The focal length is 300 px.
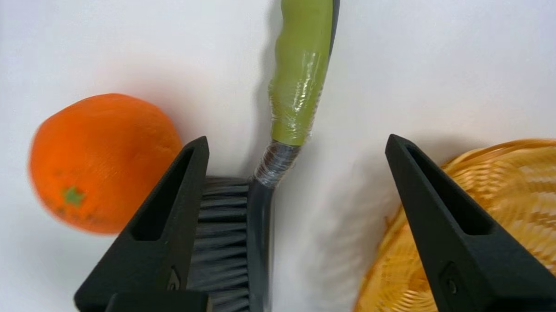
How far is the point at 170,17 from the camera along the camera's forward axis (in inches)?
7.08

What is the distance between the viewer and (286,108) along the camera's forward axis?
161mm

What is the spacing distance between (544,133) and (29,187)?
37.6 cm

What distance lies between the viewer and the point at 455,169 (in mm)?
169

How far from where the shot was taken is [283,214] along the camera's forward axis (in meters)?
0.223

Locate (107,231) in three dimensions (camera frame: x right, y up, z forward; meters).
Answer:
(-0.091, -0.040, 0.156)

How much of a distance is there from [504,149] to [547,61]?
5.8 centimetres

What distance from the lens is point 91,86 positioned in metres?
0.202

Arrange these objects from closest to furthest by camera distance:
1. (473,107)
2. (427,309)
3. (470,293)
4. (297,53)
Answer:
(470,293) < (297,53) < (473,107) < (427,309)

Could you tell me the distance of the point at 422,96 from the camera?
180 millimetres

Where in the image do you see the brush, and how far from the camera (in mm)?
(297, 82), 158 mm

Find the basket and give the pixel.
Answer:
(523, 174)

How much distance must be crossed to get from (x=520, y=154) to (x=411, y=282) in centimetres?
11.3

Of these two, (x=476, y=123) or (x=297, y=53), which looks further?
(x=476, y=123)

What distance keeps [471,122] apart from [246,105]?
0.462ft

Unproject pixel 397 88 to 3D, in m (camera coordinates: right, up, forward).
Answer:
(0.072, 0.041, 0.180)

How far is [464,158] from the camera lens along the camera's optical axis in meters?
0.163

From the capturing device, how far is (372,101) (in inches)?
7.26

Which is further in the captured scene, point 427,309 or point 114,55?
point 427,309
